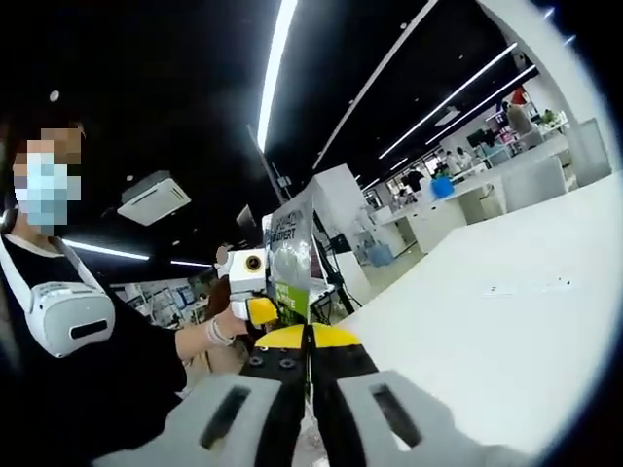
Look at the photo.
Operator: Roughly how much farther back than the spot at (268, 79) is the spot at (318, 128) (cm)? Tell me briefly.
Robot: Approximately 178 cm.
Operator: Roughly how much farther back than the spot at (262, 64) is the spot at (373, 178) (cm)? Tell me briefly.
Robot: Approximately 407 cm.
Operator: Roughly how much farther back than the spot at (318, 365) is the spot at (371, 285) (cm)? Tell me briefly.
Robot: Approximately 293 cm.
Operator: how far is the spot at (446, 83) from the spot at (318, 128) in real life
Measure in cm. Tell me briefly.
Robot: Around 295 cm, point to point.
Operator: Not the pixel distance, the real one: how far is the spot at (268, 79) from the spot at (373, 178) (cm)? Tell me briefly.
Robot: About 460 cm, straight-line.
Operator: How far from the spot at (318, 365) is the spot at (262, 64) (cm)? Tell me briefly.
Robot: Estimated: 223 cm.
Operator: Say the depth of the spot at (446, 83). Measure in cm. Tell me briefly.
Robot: Maybe 260 cm.
